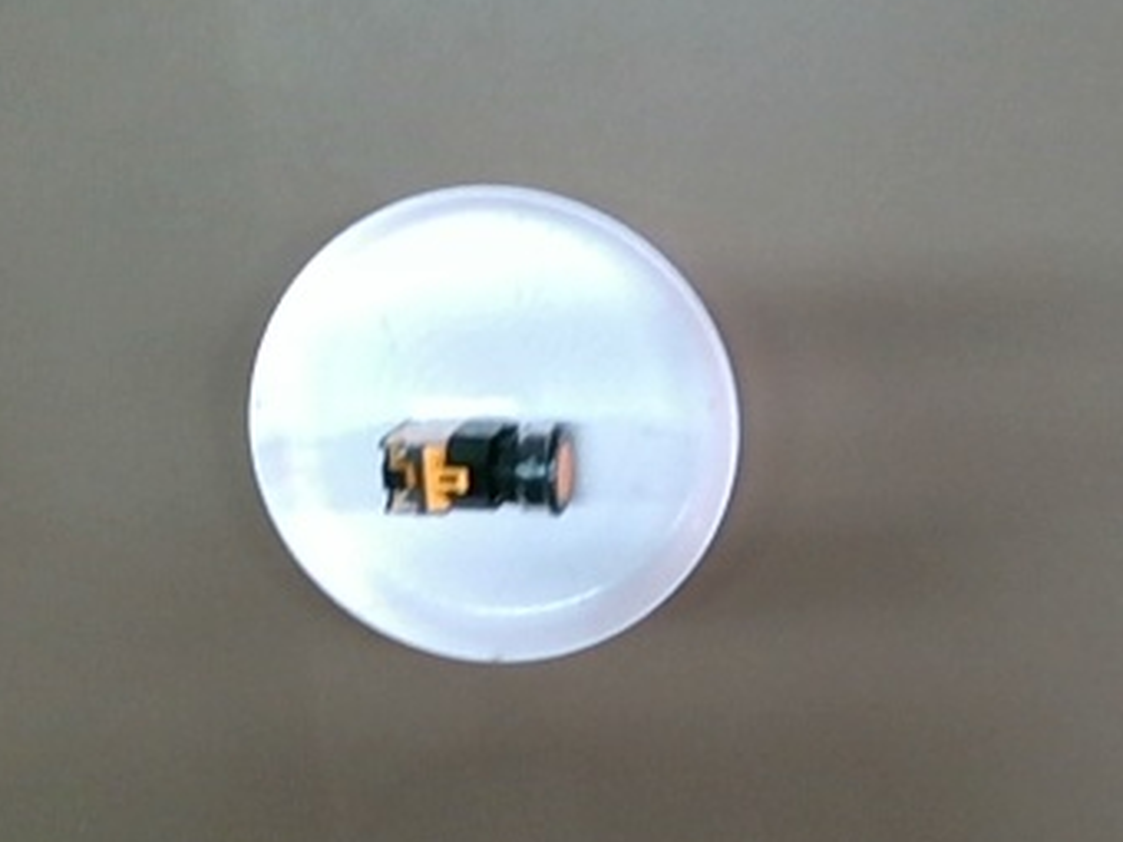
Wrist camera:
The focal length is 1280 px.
The width of the component at pixel column 440, row 467 is 3.2 cm.
From one end to the other, the component at pixel column 440, row 467 is roughly 7.1 cm.
Measured from the camera, the component at pixel column 440, row 467 is 47.0 cm away.
